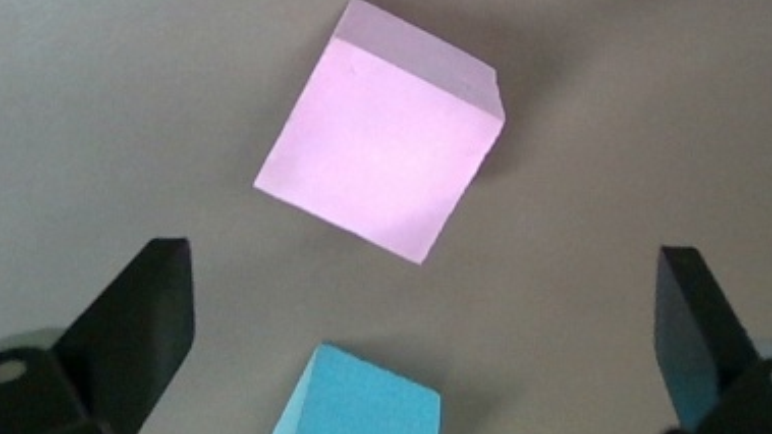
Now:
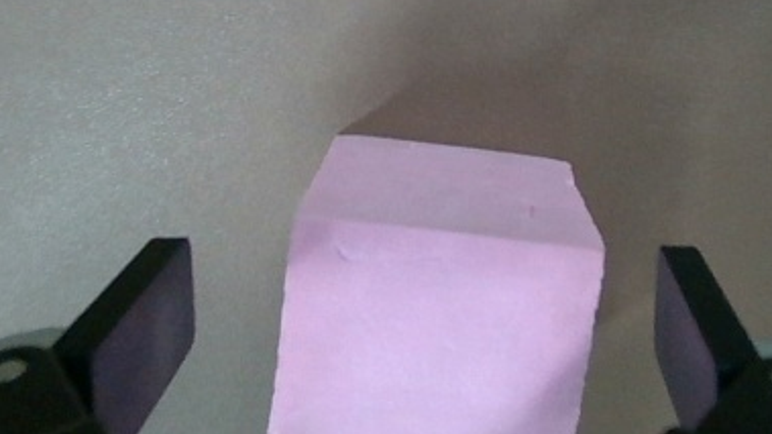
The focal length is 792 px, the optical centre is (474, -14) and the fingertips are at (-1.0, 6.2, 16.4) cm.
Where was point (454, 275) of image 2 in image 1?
[413, 104]
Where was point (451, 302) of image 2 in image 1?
[405, 119]
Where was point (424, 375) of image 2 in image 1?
[373, 156]
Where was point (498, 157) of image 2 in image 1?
[453, 50]
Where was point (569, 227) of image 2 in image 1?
[487, 103]
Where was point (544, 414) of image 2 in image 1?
[433, 202]
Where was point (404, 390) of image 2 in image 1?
[358, 160]
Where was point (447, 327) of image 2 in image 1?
[397, 132]
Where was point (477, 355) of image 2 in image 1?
[408, 155]
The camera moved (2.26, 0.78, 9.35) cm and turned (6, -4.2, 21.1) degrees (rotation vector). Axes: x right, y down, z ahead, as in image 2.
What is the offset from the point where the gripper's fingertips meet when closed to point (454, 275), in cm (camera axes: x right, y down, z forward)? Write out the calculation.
Same point in image 1: (413, 104)
Lens distortion: small
Without the rotation = (413, 104) rotated by (-6, 4.2, -21.1) degrees = (532, 192)
Disparity in y = 192 - 275 = -83 px
Pixels from centre = 192 - (-14) = 206 px
Depth = (focal length × move down - pixels from centre × move ahead) / disparity = (792 × 0.78 - 206 × 9.35) / (-83) = (617.76 - 1926.1) / (-83) = -1308.34 / (-83) = 15.8 cm
Right of the camera = (x - centre x) × depth / focal length = (454 - 474) × 15.8 / 792 = -0.4 cm
Down from the camera = (y - centre y) × depth / focal length = (275 - (-14)) × 15.8 / 792 = 5.8 cm
From the fingertips = (right, down, depth) - fingertips = (-0.4, 5.8, 15.8) - (-1.0, 6.2, 16.4) = (0.6, -0.4, -0.6) cm
If I closed now, would that point be between the fingertips? yes
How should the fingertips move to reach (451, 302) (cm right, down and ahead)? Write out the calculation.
Same point in image 1: (405, 119)
Lens distortion: small
Without the rotation = (405, 119) rotated by (-6, 4.2, -21.1) degrees = (530, 210)
Disparity in y = 210 - 302 = -92 px
Pixels from centre = 210 - (-14) = 224 px
Depth = (focal length × move down - pixels from centre × move ahead) / disparity = (792 × 0.78 - 224 × 9.35) / (-92) = (617.76 - 2094.4) / (-92) = -1476.64 / (-92) = 16.1 cm
Right of the camera = (x - centre x) × depth / focal length = (451 - 474) × 16.1 / 792 = -0.5 cm
Down from the camera = (y - centre y) × depth / focal length = (302 - (-14)) × 16.1 / 792 = 6.4 cm
From the fingertips = (right, down, depth) - fingertips = (-0.5, 6.4, 16.1) - (-1.0, 6.2, 16.4) = (0.5, 0.2, -0.3) cm
If I closed now, would that point be between the fingertips? yes
